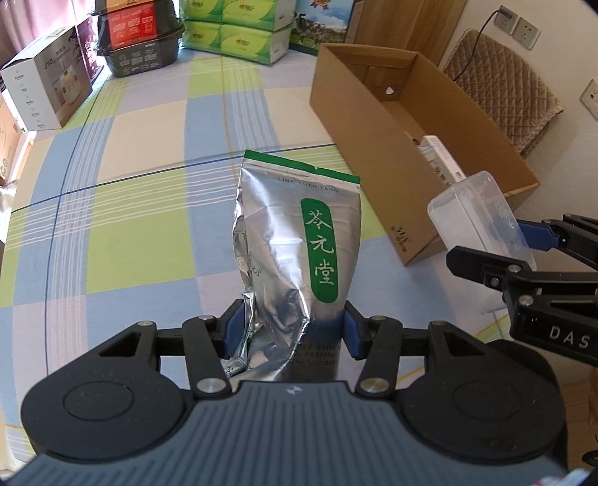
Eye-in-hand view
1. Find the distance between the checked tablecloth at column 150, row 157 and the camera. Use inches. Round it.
15
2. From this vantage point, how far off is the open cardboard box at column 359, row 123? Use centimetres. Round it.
34
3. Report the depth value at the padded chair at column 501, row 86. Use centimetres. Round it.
57
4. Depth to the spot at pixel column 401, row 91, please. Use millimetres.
494
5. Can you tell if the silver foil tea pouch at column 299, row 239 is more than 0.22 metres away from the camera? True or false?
False
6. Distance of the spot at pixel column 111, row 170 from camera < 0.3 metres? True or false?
False
